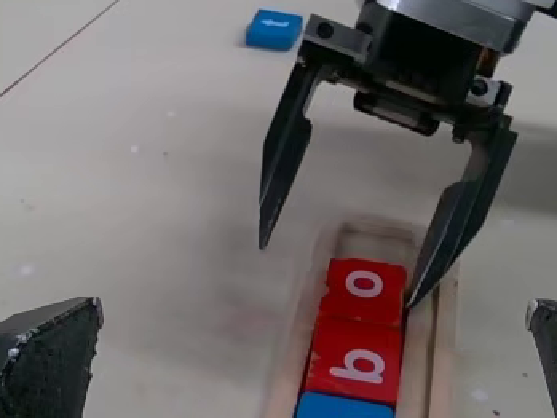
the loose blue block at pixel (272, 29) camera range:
39.7 cm.
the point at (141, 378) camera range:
21.9 cm.
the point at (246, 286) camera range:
25.3 cm.
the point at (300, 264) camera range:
26.3 cm.
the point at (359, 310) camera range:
23.5 cm.
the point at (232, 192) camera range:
29.5 cm.
